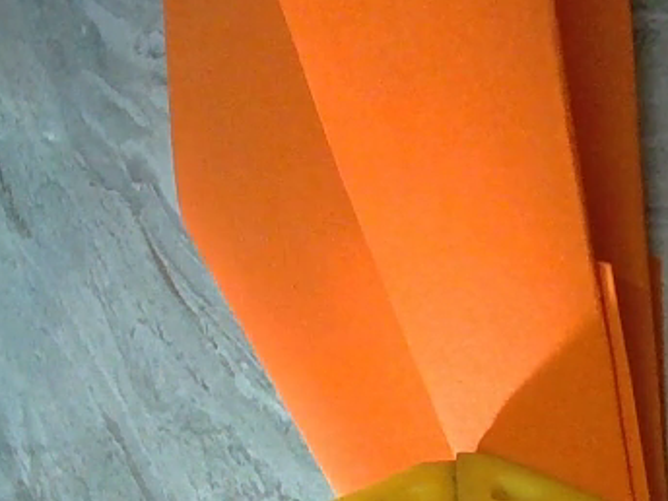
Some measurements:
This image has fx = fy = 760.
0.53 metres — is the point at <74, 472> closer than that to the camera? -> Yes
Does the point at <6, 393> sit beyond the 0.4 metres mark from the camera? -> No
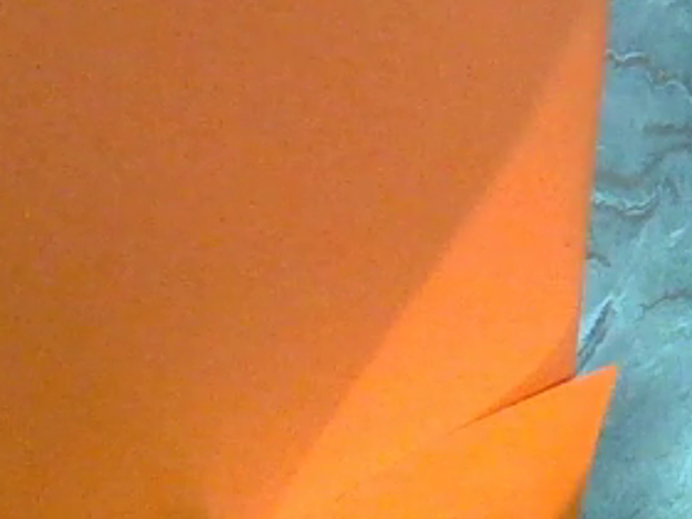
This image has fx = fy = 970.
0.1 metres — is the point at <194, 334> closer than that to the camera? -> Yes
Does the point at <480, 3> sit beyond the 0.06 metres mark from the camera? -> Yes
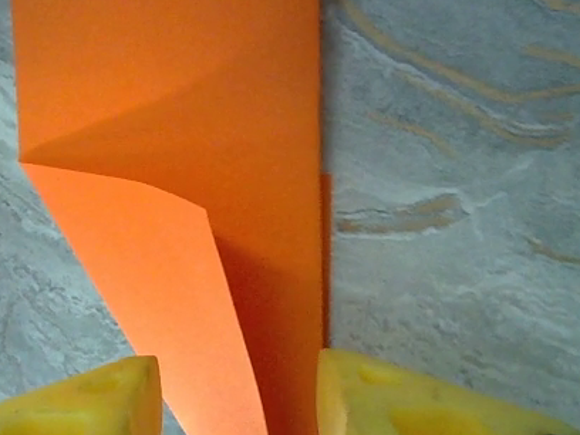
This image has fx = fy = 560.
0.08 metres — is the point at <49, 137> closer than that to the camera? -> No
Does the point at <444, 412> sit beyond the 0.05 metres mark from the camera? -> Yes
